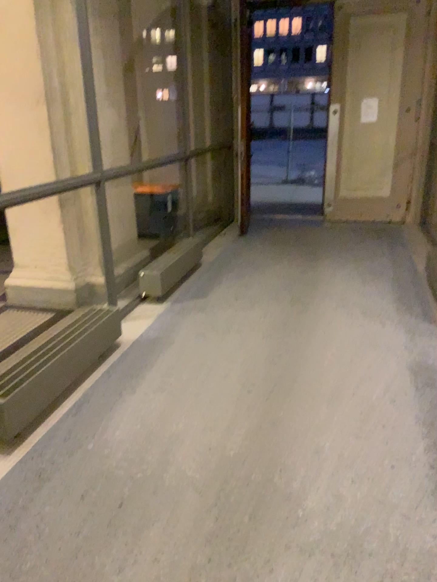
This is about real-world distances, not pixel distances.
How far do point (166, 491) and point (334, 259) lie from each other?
3322 mm

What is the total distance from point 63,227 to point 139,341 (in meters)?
1.49

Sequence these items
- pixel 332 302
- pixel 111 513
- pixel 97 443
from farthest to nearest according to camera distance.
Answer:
pixel 332 302
pixel 97 443
pixel 111 513

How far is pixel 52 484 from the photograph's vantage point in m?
2.06

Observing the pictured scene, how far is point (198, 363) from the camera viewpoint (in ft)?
9.77

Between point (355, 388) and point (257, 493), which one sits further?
point (355, 388)

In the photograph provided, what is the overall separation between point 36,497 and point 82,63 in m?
3.20

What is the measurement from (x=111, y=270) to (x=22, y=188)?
1.27 m

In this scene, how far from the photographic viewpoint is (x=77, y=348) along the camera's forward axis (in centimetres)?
273

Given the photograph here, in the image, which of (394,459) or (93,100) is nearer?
(394,459)

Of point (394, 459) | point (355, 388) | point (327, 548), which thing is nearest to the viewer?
point (327, 548)

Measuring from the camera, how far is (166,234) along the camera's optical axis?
4.94 metres

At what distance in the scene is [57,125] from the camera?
3.88 metres

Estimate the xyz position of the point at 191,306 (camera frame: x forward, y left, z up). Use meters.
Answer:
(3.81, 0.21, -0.18)

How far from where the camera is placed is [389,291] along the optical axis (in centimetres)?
401

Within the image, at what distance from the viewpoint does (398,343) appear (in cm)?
316

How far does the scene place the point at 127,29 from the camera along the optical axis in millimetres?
4238

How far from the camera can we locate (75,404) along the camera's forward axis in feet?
8.52

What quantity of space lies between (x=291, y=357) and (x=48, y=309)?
78.1 inches

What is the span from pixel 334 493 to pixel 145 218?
3444 mm

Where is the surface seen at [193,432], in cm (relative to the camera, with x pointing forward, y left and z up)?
(237, 12, -72)

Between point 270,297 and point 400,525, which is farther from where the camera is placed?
point 270,297

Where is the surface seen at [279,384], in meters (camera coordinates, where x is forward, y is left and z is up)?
(2.75, -0.36, -0.57)
